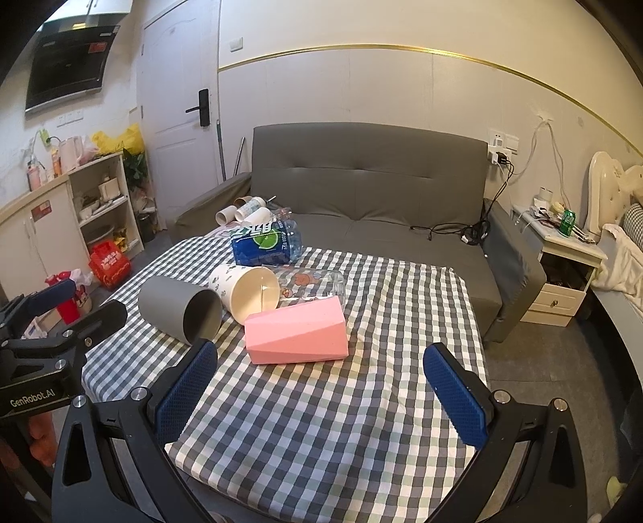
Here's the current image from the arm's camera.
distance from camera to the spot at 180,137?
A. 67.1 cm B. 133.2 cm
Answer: B
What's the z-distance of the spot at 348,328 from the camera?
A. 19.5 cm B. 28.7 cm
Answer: B
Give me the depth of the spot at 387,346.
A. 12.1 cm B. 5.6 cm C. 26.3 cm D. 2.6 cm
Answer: C
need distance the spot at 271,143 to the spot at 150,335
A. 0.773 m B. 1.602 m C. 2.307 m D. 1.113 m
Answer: D
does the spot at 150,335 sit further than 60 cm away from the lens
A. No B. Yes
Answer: A
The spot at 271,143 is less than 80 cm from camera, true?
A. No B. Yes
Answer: A
